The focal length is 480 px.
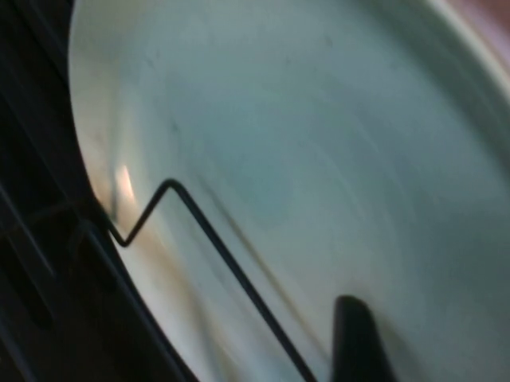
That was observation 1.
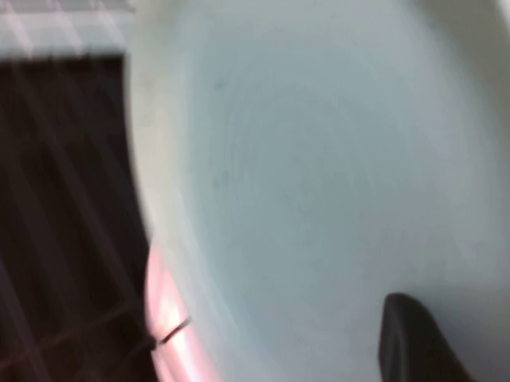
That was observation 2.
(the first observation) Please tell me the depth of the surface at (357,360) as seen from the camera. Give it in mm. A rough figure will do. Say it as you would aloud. eighty-five millimetres
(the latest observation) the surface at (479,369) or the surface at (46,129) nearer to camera the surface at (479,369)
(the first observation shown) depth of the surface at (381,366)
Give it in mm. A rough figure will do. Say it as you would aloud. eighty-four millimetres
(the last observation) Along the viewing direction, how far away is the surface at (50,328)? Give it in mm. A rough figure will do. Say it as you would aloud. three hundred three millimetres
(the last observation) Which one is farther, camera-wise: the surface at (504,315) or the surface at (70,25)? the surface at (70,25)
